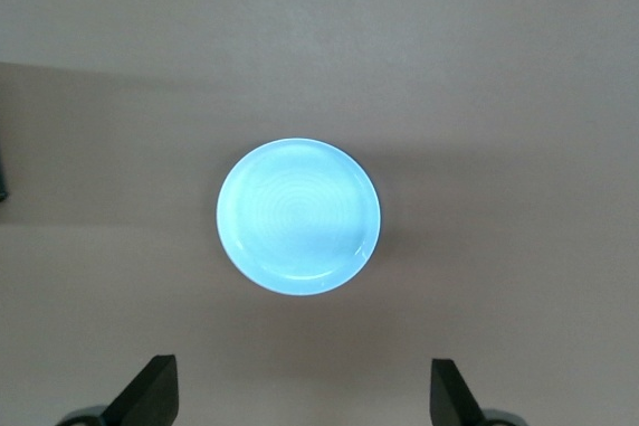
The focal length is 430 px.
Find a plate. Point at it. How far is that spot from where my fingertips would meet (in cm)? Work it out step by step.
Where the fingertips would meet: pixel (308, 369), depth ≈ 16.4 cm
Plate: pixel (297, 205), depth ≈ 50.9 cm
Ahead = object depth - fingertip depth = 50.9 - 16.4 = 34.5 cm
Right of the fingertips ≈ -3.5 cm
Down from the fingertips ≈ -6.8 cm
Distance = sqrt(ahead^2 + right^2 + down^2) = sqrt(34.5^2 + (-3.5)^2 + (-6.8)^2) = 35.3 cm
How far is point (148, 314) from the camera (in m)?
0.549
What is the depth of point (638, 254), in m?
0.519
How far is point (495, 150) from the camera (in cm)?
49.0
